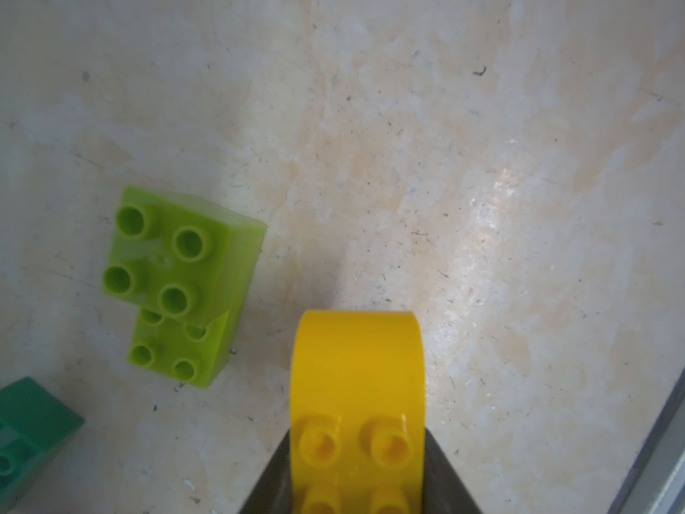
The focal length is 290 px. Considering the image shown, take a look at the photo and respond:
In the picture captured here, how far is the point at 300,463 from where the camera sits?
0.062 metres

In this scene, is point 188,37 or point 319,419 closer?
point 319,419

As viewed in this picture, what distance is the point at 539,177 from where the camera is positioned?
0.381 feet

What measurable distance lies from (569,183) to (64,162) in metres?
0.200

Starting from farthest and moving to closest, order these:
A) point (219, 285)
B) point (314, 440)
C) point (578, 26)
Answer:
1. point (578, 26)
2. point (219, 285)
3. point (314, 440)

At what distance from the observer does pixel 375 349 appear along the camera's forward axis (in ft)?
0.218

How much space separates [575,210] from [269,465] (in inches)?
5.60

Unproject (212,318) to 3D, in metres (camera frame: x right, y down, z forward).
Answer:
(-0.041, 0.019, 0.092)

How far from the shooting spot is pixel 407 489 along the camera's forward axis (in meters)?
0.062

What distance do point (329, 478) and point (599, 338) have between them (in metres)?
0.136

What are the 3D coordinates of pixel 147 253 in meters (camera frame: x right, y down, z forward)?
(-0.057, -0.001, 0.085)

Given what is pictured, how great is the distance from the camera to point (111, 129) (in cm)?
11.4

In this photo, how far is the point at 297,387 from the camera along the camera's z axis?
6.3 cm

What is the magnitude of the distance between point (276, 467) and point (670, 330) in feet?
0.576

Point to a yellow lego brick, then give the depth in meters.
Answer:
[356, 364], 0.064 meters

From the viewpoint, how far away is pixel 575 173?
0.381 feet

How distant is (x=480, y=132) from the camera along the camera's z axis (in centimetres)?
11.4

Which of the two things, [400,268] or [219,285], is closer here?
[219,285]
